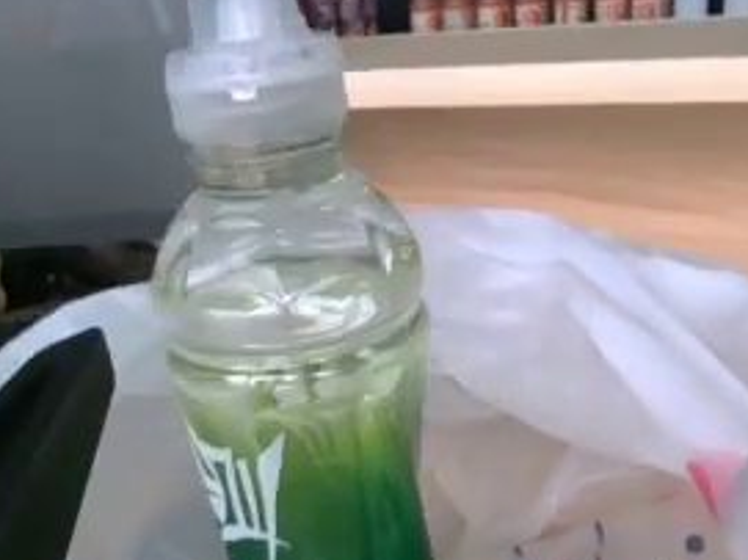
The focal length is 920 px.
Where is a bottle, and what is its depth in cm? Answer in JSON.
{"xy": [304, 448], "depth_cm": 21.9}
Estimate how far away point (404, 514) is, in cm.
24.5
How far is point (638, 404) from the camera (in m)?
0.317
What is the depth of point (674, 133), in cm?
48.4
